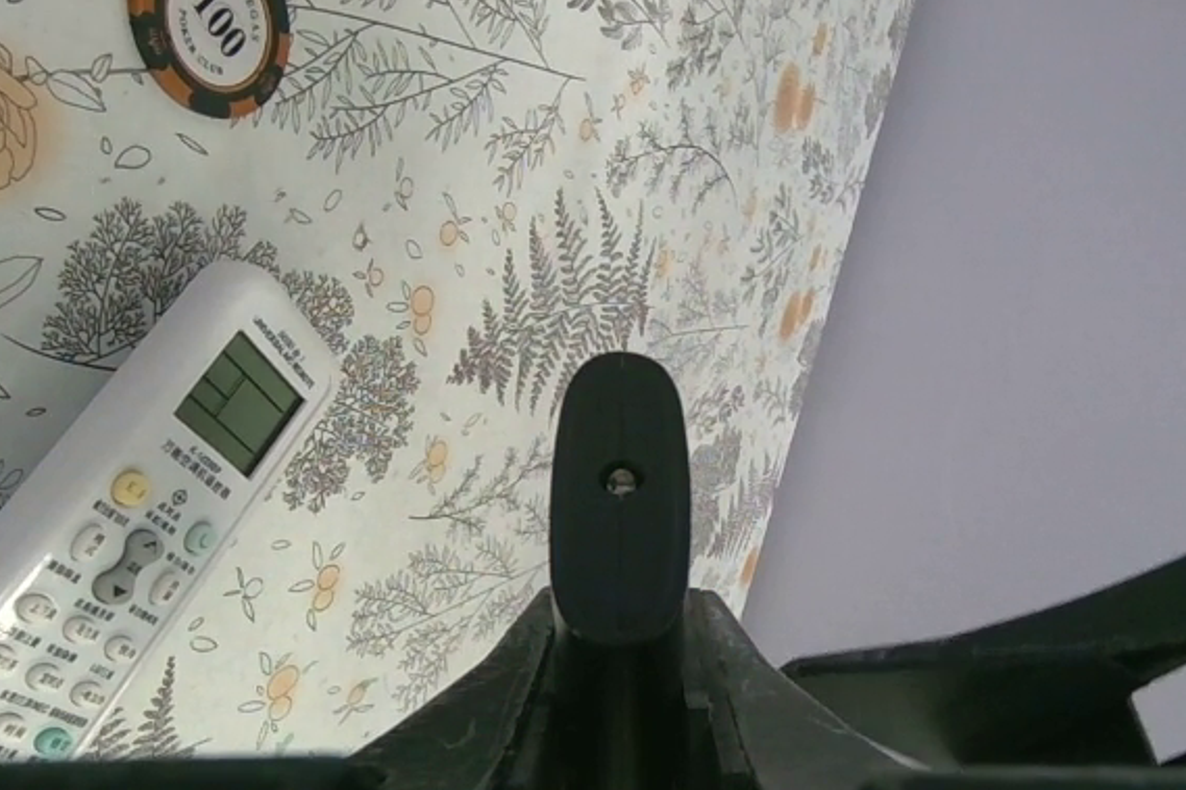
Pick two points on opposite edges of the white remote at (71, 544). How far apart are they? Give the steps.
Real size ≈ 4.7 cm
Endpoints: (15, 497), (170, 627)
Size in pixels = √((170 − 15)² + (627 − 497)²) = 202 px
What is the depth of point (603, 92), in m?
0.351
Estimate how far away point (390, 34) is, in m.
0.246
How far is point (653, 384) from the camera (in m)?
0.100
